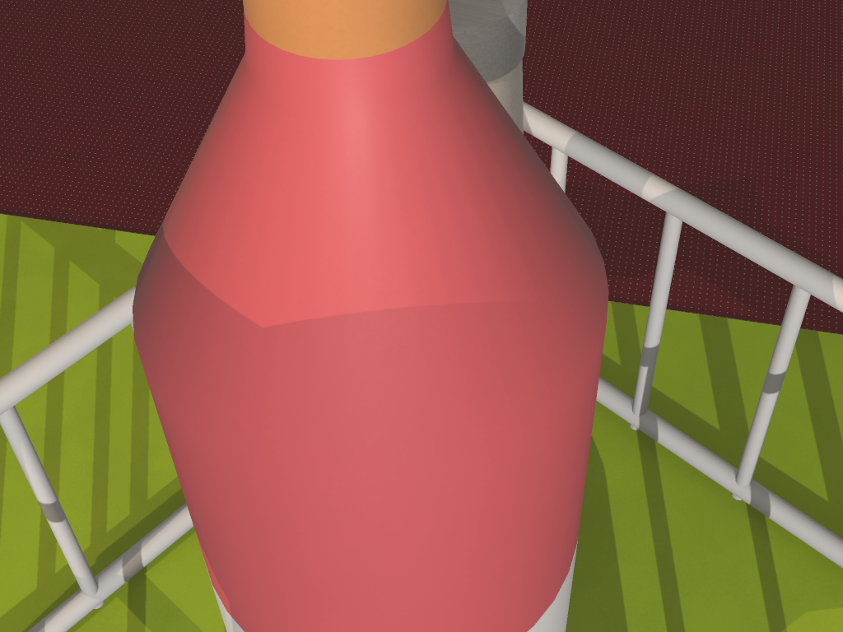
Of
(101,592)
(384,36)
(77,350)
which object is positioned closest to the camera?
(384,36)

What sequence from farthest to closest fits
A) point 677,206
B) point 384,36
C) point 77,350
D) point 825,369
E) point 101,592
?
1. point 825,369
2. point 101,592
3. point 677,206
4. point 77,350
5. point 384,36

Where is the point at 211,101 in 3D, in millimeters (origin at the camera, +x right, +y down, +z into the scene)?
(-292, -298, 1700)

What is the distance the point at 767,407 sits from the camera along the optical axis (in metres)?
0.42

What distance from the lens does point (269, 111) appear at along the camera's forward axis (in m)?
0.18

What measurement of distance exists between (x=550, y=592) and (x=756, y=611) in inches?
7.86

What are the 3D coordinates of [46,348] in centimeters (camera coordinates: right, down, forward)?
(-11.0, 1.0, 35.8)

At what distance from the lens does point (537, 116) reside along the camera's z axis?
42.0 cm

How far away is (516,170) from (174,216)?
59mm

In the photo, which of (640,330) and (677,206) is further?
(640,330)

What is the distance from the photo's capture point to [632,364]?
50.9 cm

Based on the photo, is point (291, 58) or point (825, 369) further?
point (825, 369)

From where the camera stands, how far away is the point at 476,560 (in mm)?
226

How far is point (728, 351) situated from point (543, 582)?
0.28m

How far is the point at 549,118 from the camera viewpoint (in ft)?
1.38

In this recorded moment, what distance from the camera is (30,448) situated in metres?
0.37

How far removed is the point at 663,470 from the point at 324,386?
306mm

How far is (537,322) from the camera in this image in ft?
0.66

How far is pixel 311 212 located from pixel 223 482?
57 mm

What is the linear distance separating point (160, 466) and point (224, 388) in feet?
0.97

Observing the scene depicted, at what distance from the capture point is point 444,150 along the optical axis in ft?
0.60

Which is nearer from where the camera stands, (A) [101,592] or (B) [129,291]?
(B) [129,291]

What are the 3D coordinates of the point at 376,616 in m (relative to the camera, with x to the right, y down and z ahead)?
(-0.009, 0.057, 0.234)
